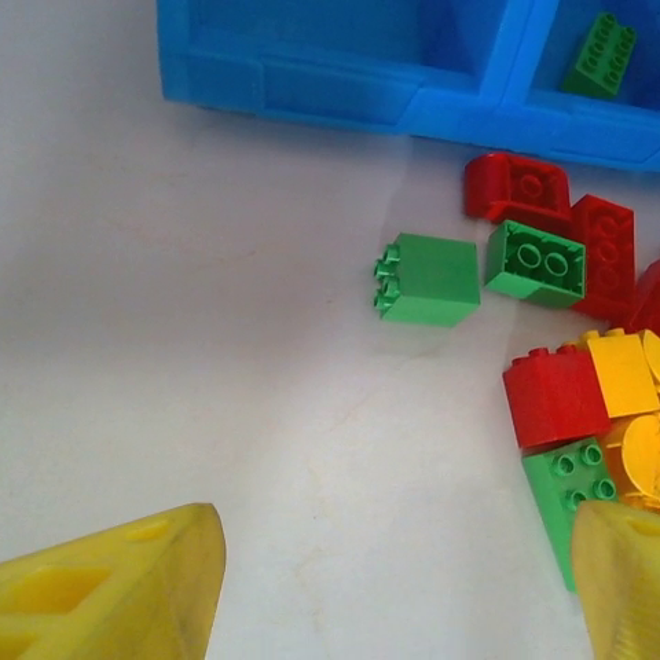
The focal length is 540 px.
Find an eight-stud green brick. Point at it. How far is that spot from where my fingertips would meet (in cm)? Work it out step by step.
Where the fingertips would meet: at (397, 530), depth ≈ 9.4 cm
Eight-stud green brick: at (597, 72), depth ≈ 34.0 cm
Ahead = object depth - fingertip depth = 34.0 - 9.4 = 24.6 cm
Right of the fingertips ≈ 13.1 cm
Down from the fingertips ≈ -19.8 cm
Distance = √(ahead² + right² + down²) = √(24.6² + 13.1² + (-19.8)²) = 34.2 cm
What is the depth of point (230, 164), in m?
0.27
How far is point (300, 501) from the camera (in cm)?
22.5
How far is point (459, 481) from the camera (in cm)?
24.9
